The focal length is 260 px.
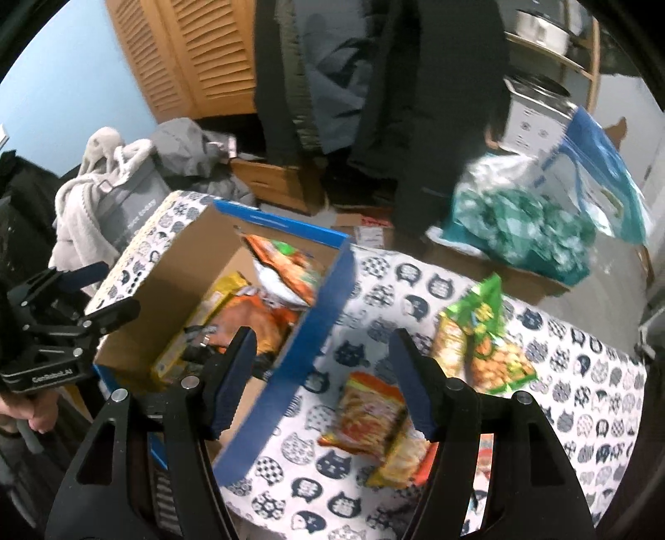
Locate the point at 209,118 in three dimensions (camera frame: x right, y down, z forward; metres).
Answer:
(-0.430, -0.577, 0.793)

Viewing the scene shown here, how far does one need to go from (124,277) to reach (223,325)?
0.42 metres

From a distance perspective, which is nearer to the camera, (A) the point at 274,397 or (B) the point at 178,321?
(A) the point at 274,397

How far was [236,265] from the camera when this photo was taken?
0.42m

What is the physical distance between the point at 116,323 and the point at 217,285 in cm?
23.5

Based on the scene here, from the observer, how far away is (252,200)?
978 millimetres

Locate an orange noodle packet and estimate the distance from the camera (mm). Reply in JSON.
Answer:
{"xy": [370, 411], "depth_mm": 227}

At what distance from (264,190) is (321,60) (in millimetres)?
615

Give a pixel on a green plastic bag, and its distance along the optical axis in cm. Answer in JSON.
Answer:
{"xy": [524, 224], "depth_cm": 31.2}

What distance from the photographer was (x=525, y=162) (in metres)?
0.39

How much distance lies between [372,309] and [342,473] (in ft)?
0.69

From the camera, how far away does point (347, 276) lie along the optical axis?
30.4 centimetres

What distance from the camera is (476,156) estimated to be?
42.5 cm

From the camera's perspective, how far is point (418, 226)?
0.43 m

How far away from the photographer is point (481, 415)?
6.0cm

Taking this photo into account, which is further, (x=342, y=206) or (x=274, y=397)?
(x=342, y=206)

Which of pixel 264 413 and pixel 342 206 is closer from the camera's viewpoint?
pixel 264 413

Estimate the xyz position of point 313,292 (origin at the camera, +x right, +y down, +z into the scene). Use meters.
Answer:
(-0.007, 0.020, 0.217)

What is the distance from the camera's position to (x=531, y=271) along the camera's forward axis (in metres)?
0.37
